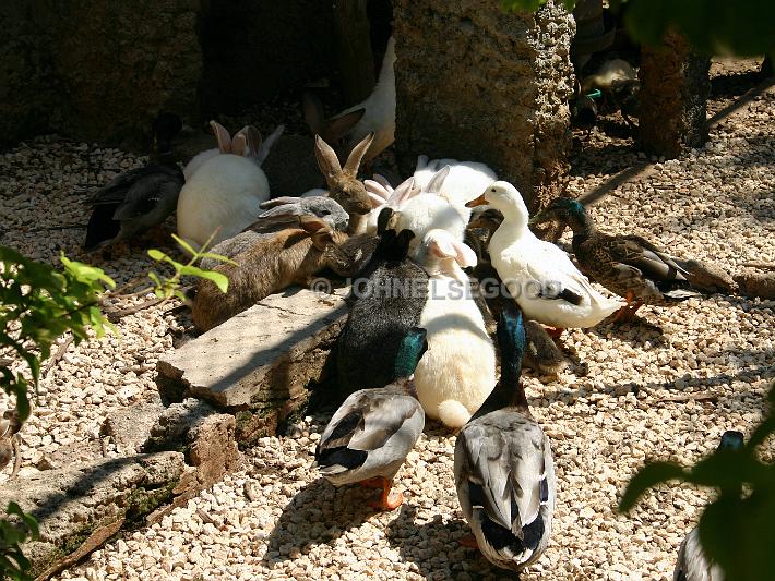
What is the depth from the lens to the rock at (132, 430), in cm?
455.5
